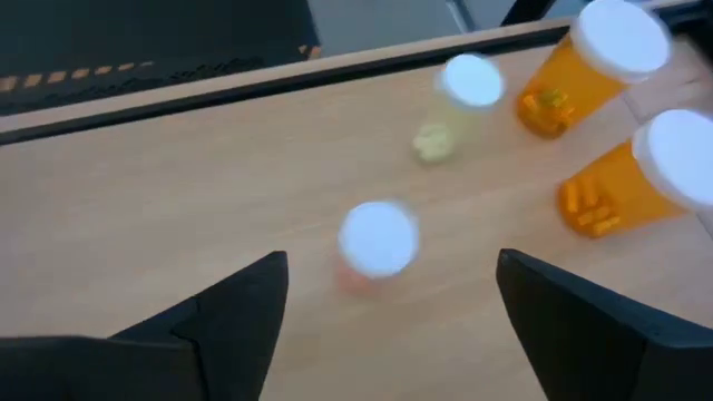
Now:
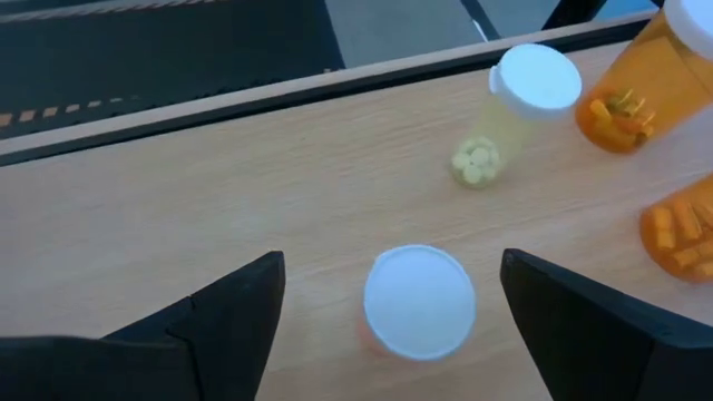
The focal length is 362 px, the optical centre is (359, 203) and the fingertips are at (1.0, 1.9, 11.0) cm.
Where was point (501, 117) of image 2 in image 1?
[447, 109]
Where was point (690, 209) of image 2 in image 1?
[591, 184]
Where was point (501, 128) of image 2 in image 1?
[448, 118]
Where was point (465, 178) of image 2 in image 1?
[423, 156]
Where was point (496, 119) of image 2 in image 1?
[443, 111]
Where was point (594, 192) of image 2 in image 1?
[525, 168]
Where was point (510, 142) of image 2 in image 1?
[456, 129]
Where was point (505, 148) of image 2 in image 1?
[452, 133]
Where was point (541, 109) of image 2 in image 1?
[473, 105]
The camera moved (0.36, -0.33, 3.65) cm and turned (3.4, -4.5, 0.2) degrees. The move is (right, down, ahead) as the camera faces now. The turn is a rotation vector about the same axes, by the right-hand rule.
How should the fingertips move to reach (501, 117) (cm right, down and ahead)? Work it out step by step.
In image 1: (447, 109)
Lens distortion: small
Corrected for the turn = (447, 109) rotated by (-3.4, 4.5, -0.2) degrees = (476, 129)
Shift in x = 476 - 501 = -25 px
Pixels from centre = 476 - 359 = 117 px
Depth = (focal length × move right - pixels from centre × move ahead) / shift = (362 × 0.36 - 117 × 3.65) / (-25) = (130.32 - 427.05) / (-25) = -296.73 / (-25) = 11.9 cm
Right of the camera = (x - centre x) × depth / focal length = (501 - 359) × 11.9 / 362 = 4.7 cm
Down from the camera = (y - centre y) × depth / focal length = (117 - 203) × 11.9 / 362 = -2.8 cm
Offset = (right, down, depth) - fingertips = (4.7, -2.8, 11.9) - (1.0, 1.9, 11.0) = (3.7, -4.7, 0.9) cm
Between the fingers? no
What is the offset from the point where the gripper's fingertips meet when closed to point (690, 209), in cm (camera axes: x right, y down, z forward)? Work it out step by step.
In image 1: (591, 184)
Lens distortion: small
Corrected for the turn = (591, 184) rotated by (-3.4, 4.5, -0.2) degrees = (633, 204)
Shift in x = 633 - 690 = -57 px
Pixels from centre = 633 - 359 = 274 px
Depth = (focal length × move right - pixels from centre × move ahead) / shift = (362 × 0.36 - 274 × 3.65) / (-57) = (130.32 - 1000.1) / (-57) = -869.78 / (-57) = 15.3 cm
Right of the camera ≈ 14.2 cm
Down from the camera ≈ 0.3 cm
Offset = (right, down, depth) - fingertips = (14.2, 0.3, 15.3) - (1.0, 1.9, 11.0) = (13.2, -1.6, 4.3) cm
Between the fingers? no
